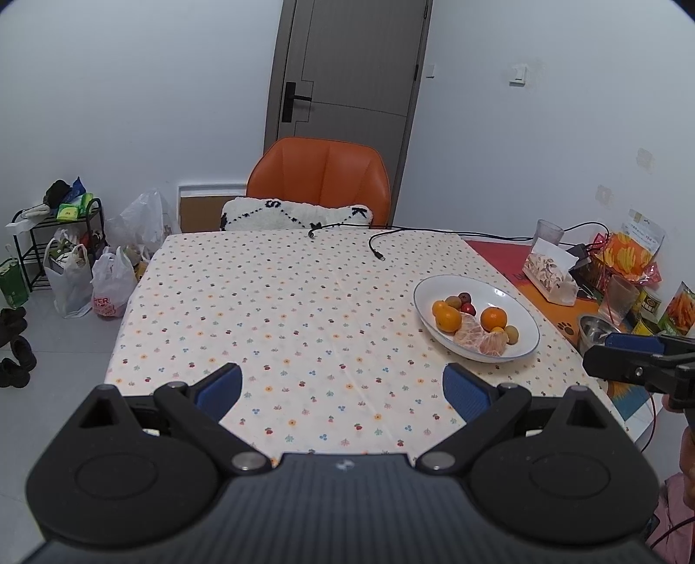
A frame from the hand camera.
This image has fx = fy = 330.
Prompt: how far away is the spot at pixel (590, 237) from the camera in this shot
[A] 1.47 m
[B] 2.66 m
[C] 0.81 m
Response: C

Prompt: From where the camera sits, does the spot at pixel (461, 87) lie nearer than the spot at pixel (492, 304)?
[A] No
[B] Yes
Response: A

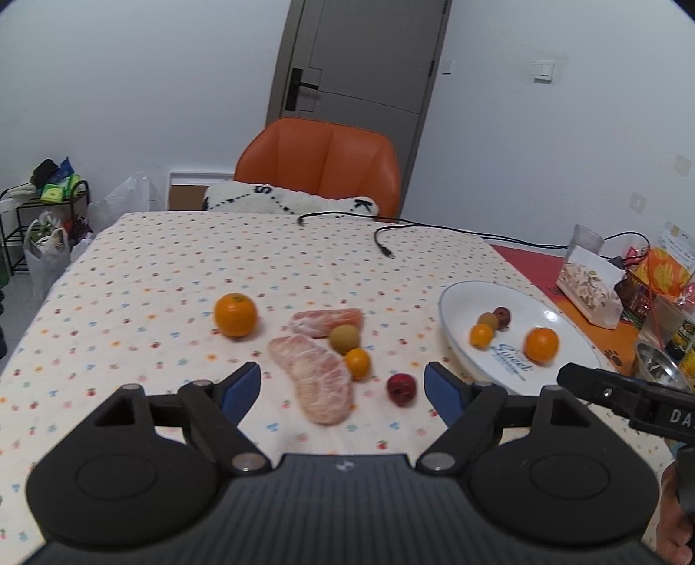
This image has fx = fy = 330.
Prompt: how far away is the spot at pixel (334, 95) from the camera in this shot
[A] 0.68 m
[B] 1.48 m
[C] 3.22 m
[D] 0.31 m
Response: B

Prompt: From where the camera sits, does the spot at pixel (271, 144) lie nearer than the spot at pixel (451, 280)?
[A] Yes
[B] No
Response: B

